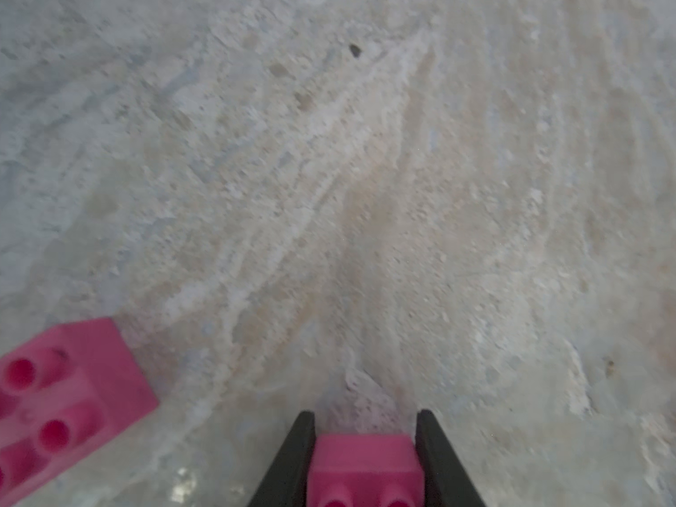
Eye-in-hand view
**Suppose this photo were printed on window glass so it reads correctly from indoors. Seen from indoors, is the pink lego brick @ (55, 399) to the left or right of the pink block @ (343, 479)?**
Left.

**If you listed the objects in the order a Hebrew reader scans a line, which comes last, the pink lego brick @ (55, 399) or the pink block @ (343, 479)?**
The pink lego brick.

